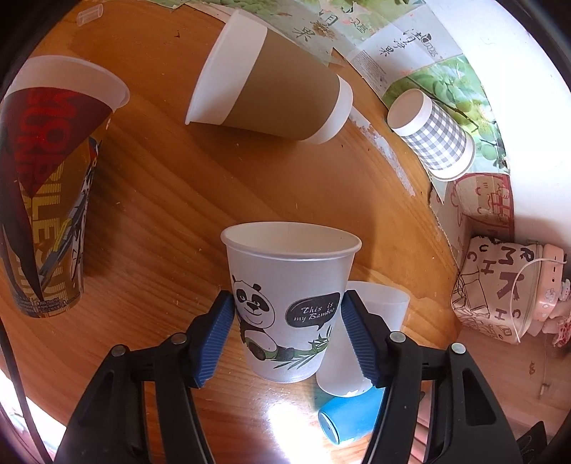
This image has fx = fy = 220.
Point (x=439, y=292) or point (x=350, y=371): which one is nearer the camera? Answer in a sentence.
I'd say point (x=350, y=371).
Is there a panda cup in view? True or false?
true
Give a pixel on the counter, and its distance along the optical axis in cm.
(x=171, y=199), 11.8 cm
